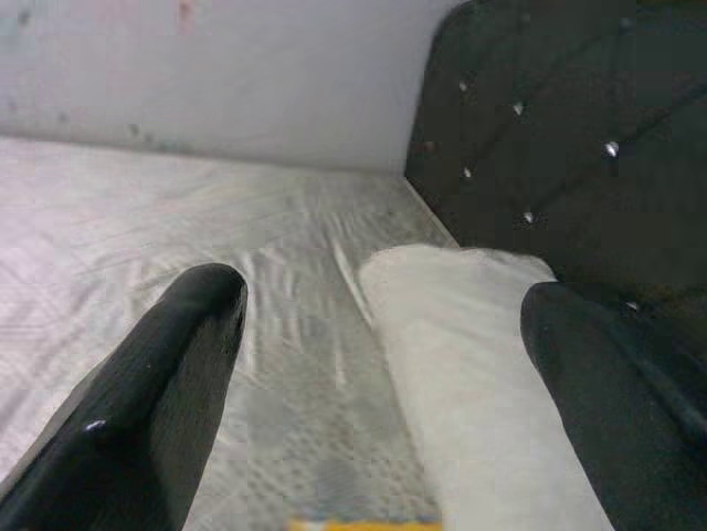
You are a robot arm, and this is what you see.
I'm checking: the spot at pixel (597, 453) further than 4 cm from the camera? Answer: Yep
How far does the camera sit from the spot at pixel (397, 427)? Answer: 62.3 cm
How far off is the spot at pixel (21, 180) from whoever took this picture? Answer: 100.1 cm
depth from camera for the spot at pixel (252, 502) Answer: 48.7 cm
Say the depth of the spot at pixel (404, 310). Answer: 67.0 cm
